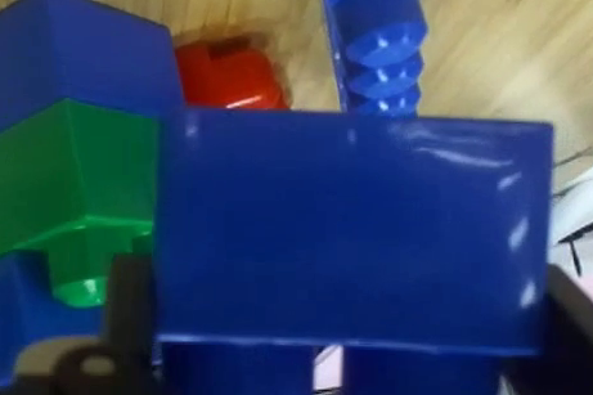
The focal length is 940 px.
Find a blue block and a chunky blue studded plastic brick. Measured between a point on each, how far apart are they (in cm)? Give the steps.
Blue block: at (61, 50), depth ≈ 28.6 cm
Chunky blue studded plastic brick: at (353, 227), depth ≈ 14.2 cm
Offset across the image ≈ 7.8 cm
Depth offset = 28.6 − 14.2 = 14.4 cm
Distance = √(offset across the image² + depth offset²) = √(7.8² + 14.4²) = 16.4 cm
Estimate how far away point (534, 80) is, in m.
0.47
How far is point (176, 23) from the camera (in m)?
0.33
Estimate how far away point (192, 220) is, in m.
0.14
